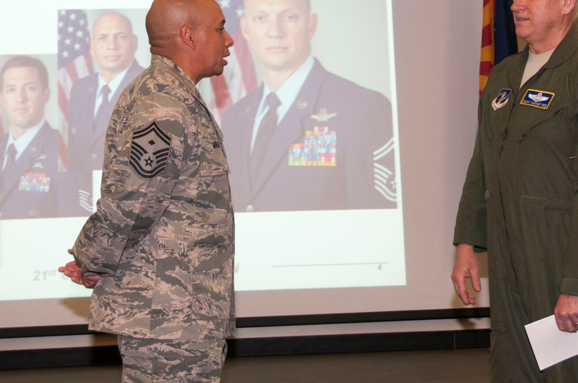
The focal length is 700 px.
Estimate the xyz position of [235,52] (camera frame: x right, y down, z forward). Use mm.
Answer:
(-284, -742, 3738)

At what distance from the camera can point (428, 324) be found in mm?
3895

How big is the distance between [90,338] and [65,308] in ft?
0.71

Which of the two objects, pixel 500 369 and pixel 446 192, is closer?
pixel 500 369

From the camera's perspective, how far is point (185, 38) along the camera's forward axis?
5.63 feet

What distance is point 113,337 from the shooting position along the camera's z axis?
3736 mm

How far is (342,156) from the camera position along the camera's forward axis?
3747mm

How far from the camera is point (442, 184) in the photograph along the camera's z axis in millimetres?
3847

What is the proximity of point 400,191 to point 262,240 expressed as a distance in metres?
0.79

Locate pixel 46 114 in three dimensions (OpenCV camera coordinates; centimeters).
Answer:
(-125, -40, 364)

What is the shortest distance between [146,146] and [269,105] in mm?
2216

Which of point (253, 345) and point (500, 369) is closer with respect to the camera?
point (500, 369)

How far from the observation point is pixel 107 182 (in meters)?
1.58

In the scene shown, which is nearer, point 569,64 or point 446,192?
point 569,64

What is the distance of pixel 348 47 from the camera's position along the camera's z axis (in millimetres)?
3785

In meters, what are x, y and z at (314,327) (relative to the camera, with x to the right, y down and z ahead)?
(0.14, 0.74, 3.84)

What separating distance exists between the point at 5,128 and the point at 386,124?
6.52ft

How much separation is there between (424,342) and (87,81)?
7.46 ft

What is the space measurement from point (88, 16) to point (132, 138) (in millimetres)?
2354

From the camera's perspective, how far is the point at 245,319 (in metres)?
3.69

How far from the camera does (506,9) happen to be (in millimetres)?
3674
